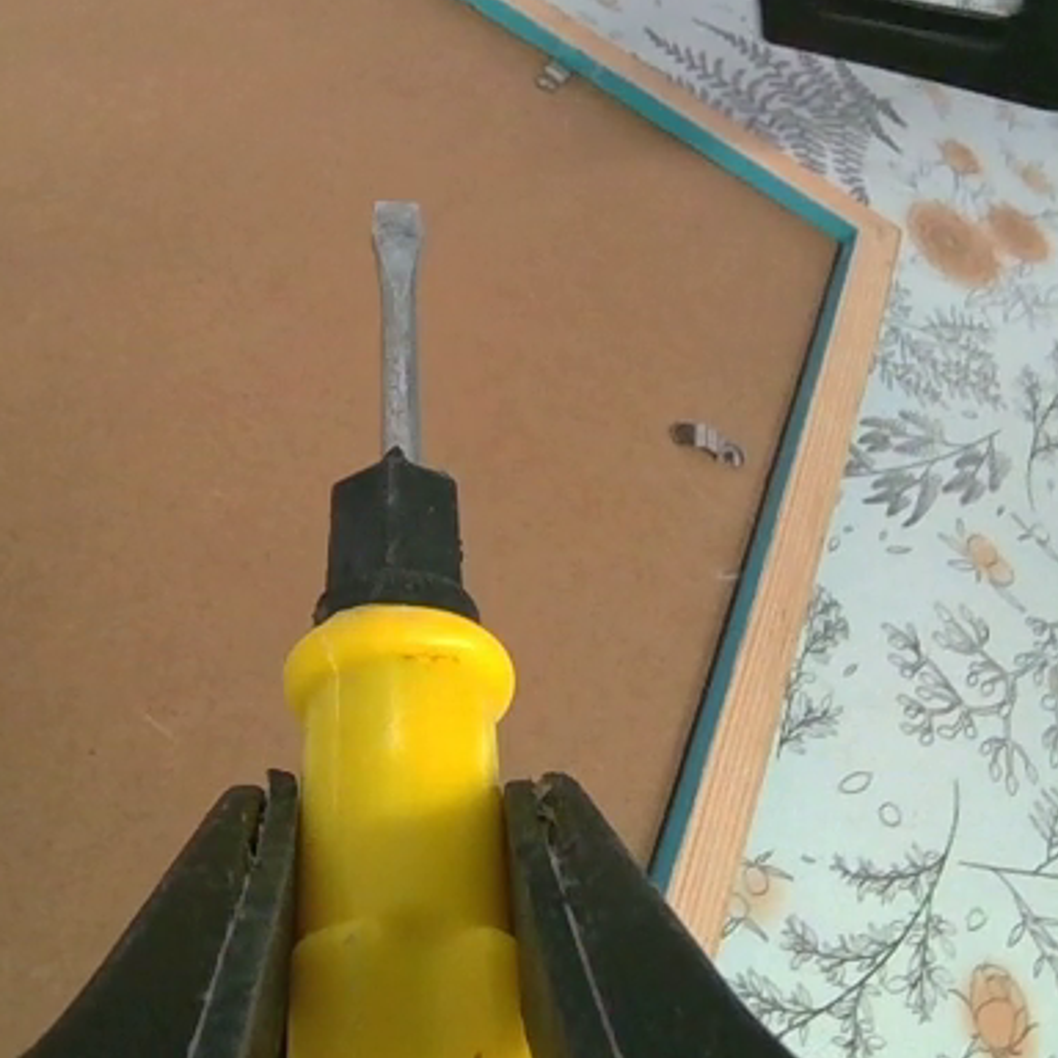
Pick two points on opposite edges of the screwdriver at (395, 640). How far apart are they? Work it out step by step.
Actual size: about 1.6 cm
Opposite edges: (301, 641), (496, 640)
Size in pixels = sqrt((496 - 301)^2 + (641 - 640)^2) = 195 px
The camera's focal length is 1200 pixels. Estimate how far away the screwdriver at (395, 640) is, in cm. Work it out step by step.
Depth = focal length * actual size / size in pixels = 1200 * 1.6 / 195 = 9.8 cm
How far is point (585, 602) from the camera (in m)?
0.29
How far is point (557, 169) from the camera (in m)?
0.37
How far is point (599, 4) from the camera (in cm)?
45.0
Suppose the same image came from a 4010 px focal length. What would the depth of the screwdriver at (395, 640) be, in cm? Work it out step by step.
Depth = focal length * actual size / size in pixels = 4010 * 1.6 / 195 = 32.9 cm
